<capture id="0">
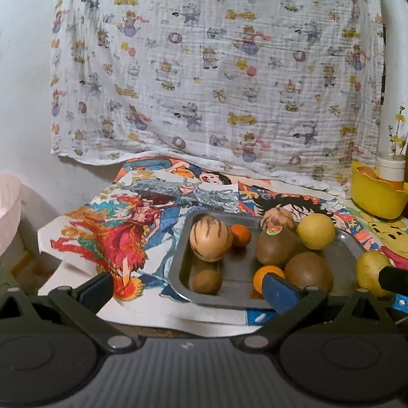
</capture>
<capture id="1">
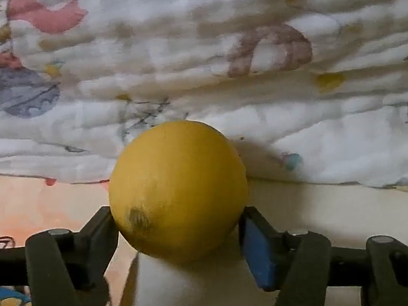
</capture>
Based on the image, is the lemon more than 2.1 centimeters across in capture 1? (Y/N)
Y

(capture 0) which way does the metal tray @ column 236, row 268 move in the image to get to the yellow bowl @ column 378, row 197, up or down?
up

